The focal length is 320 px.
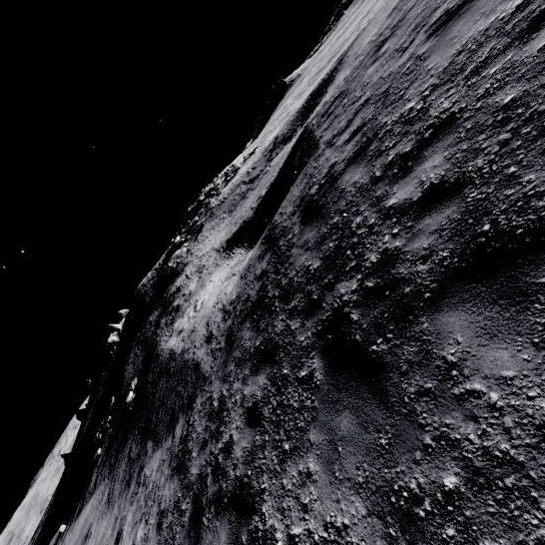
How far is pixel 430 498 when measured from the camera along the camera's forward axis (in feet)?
6.64

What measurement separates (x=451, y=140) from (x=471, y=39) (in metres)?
1.95

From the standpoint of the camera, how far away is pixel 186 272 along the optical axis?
27.4 meters

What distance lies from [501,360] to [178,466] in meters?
7.90

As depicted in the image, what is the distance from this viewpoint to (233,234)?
22.1 m

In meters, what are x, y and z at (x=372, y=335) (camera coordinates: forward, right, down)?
(3.24, 1.03, 0.65)

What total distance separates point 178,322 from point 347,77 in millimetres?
15181

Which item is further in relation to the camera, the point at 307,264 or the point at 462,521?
the point at 307,264

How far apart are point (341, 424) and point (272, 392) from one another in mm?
1878

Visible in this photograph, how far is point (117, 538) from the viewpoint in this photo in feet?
31.3

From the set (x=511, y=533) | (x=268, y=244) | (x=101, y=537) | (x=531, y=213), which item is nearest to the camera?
(x=511, y=533)

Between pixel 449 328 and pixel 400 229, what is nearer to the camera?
pixel 449 328

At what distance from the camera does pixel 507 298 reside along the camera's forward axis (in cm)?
209

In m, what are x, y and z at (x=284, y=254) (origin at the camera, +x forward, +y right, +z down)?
(7.43, 0.30, -0.44)

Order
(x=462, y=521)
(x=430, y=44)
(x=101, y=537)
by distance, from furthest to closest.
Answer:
1. (x=101, y=537)
2. (x=430, y=44)
3. (x=462, y=521)

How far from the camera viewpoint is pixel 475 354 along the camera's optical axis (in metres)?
2.14

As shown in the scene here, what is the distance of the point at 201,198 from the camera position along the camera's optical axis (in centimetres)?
3872

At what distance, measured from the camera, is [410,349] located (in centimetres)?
269

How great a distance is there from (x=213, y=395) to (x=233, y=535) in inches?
152

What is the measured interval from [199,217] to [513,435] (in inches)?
1423

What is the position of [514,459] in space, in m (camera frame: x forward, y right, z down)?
(1.69, 1.31, 1.01)

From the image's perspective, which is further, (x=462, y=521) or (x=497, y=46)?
(x=497, y=46)

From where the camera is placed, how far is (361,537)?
2.37 metres
